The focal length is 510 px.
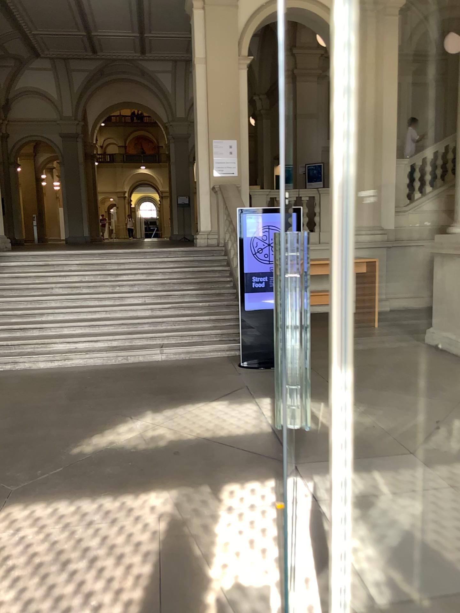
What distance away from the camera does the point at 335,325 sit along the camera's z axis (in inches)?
64.4

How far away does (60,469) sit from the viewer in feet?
11.1

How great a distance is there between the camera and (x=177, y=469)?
3.35 metres

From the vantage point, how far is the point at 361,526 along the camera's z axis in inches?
104

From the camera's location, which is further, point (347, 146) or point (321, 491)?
point (321, 491)

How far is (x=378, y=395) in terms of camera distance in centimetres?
468

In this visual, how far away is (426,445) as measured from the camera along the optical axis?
356 cm

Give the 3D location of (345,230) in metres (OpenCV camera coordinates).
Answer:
(0.37, -0.22, 1.60)

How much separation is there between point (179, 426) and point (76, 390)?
4.70ft

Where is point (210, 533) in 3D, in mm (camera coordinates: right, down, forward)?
(-93, 1200, 2605)

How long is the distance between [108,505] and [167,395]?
1956mm

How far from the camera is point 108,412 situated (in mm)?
4414

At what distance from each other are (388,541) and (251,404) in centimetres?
214

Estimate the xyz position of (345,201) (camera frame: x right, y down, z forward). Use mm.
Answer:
(368, -313, 1614)

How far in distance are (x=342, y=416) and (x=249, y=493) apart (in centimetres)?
158

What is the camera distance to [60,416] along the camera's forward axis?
432cm

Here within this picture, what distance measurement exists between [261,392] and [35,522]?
2582mm

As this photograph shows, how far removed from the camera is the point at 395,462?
3352mm

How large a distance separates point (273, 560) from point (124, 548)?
28.7 inches
